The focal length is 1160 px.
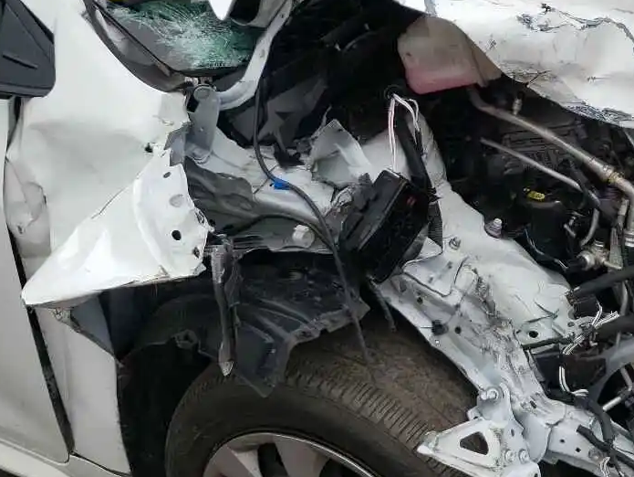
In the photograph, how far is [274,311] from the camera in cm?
193

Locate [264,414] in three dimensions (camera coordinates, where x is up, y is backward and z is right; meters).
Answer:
(-0.30, -2.07, -0.09)

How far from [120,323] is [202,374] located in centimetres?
18

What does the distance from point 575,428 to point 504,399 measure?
0.12 metres

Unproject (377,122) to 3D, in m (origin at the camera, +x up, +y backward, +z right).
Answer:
(0.21, -2.08, 0.11)

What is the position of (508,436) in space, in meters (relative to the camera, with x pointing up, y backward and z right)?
(-0.32, -1.87, 0.31)

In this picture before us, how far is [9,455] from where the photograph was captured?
2.56m

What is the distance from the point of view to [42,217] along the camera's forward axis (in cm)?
211

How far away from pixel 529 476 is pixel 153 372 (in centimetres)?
75

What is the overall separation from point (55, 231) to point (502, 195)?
0.79 metres

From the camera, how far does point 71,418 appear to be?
236 centimetres

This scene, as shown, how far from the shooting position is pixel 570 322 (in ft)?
6.20

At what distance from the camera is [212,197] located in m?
1.91

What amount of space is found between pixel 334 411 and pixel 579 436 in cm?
41

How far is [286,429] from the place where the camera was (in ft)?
6.75

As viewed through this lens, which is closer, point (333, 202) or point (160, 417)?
point (333, 202)

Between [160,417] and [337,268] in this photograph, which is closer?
[337,268]

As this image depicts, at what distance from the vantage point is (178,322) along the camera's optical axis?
81.3 inches

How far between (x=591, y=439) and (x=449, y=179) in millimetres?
531

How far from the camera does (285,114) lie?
2.03m
